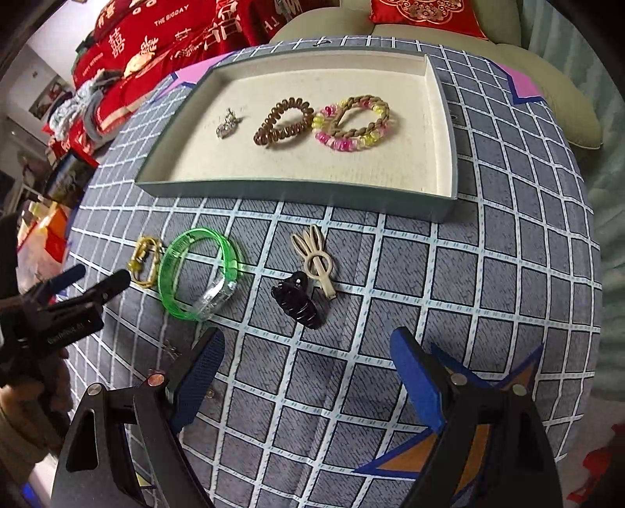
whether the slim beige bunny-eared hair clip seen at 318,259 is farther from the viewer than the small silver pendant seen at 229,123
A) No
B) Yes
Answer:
A) No
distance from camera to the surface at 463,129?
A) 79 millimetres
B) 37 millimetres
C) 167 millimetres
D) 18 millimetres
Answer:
C) 167 millimetres
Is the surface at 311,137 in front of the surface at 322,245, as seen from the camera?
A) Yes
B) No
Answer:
B) No
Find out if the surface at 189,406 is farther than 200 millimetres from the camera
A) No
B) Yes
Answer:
A) No
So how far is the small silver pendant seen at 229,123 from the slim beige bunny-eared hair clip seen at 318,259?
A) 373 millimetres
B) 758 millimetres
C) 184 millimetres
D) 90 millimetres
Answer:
C) 184 millimetres
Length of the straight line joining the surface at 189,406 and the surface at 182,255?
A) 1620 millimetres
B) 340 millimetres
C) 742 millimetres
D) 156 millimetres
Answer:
D) 156 millimetres
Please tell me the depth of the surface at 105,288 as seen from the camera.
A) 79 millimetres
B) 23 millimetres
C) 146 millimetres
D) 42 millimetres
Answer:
C) 146 millimetres
